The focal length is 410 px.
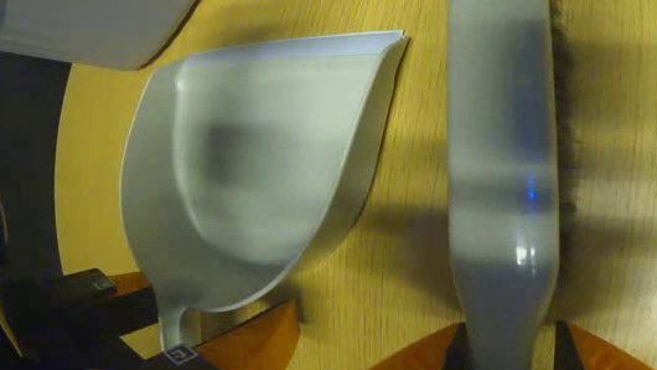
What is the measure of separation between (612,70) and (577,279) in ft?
0.326

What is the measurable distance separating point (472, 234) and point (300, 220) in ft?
0.343

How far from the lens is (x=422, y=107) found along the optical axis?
0.168 m

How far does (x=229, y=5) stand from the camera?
24.5cm

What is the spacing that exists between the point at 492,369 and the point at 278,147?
0.154m

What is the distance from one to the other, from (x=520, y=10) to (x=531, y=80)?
29 millimetres

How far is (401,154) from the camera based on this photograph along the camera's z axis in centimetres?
17.3

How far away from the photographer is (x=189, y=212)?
253 mm

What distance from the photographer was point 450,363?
0.113 meters

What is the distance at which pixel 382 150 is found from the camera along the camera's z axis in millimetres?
179

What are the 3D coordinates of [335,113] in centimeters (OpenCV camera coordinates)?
(0.2, -3.8, 18.8)

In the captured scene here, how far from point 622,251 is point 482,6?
0.119 m

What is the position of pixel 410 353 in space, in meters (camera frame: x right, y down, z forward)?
(0.023, 0.065, 0.123)

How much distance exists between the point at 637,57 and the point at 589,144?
0.047 m

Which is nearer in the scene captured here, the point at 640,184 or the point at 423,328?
the point at 640,184

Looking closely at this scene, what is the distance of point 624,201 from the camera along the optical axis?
0.119 metres

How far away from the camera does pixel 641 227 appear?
0.377ft

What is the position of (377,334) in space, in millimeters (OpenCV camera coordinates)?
(18, 82, 183)

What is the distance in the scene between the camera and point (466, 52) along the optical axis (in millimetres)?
117

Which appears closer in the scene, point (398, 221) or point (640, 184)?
point (640, 184)

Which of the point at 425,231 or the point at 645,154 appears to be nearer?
the point at 645,154
